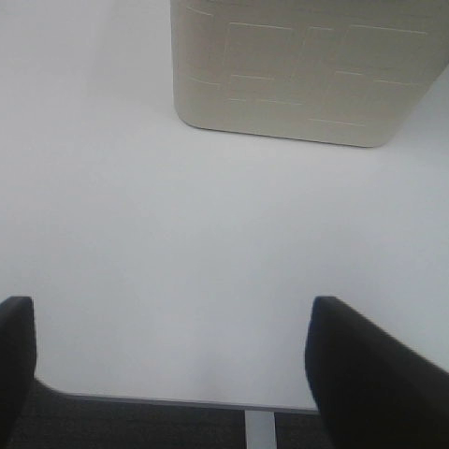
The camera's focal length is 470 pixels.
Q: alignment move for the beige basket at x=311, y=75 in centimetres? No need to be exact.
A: Move the gripper 10 cm to the right and 4 cm up.
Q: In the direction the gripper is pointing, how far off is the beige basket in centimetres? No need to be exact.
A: 22 cm more.
